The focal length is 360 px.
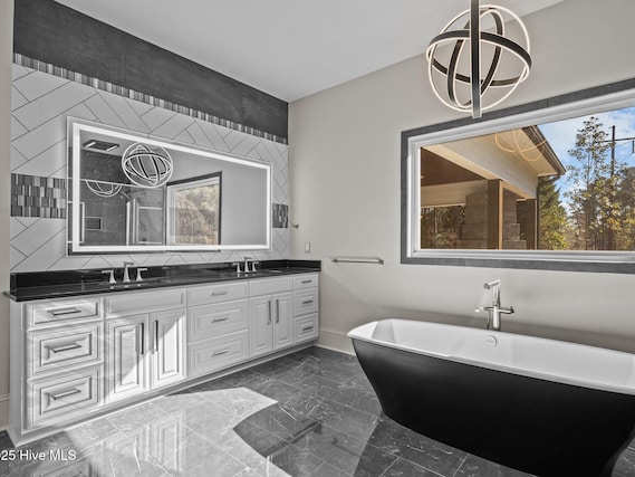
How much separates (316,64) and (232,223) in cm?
177

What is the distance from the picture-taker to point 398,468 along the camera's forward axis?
6.06 feet

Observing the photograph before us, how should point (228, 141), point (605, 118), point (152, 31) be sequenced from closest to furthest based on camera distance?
point (605, 118) → point (152, 31) → point (228, 141)

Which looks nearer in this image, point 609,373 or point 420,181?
point 609,373

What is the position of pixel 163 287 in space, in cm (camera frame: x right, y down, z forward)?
(-113, 36, 273)

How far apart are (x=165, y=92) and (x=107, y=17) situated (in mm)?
642

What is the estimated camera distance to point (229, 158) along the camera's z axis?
375 cm

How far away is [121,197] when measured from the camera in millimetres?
2960

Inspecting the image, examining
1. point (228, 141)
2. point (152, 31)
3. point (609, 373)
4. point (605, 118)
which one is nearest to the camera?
point (609, 373)

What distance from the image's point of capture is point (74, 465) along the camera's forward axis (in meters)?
1.92

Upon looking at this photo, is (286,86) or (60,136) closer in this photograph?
(60,136)

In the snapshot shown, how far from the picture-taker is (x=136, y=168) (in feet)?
10.1

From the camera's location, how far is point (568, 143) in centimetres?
261

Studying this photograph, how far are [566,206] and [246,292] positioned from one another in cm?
266

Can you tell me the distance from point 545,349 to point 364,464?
1.38 m

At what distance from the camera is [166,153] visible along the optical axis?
3266mm

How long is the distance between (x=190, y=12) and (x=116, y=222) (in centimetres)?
170

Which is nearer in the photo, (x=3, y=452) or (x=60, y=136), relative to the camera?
(x=3, y=452)

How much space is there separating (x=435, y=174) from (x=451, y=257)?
78 cm

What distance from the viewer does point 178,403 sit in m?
2.62

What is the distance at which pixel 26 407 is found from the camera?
2.12m

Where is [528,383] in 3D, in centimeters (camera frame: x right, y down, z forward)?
(101, 70, 171)

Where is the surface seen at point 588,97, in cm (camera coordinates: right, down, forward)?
(186, -96, 242)
